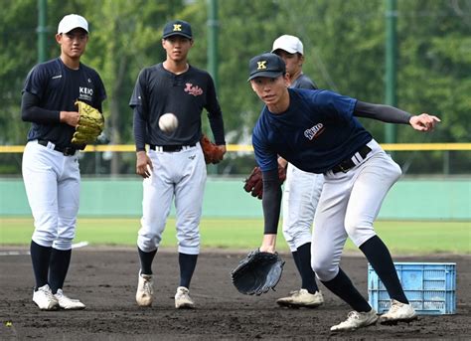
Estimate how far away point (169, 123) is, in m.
14.937
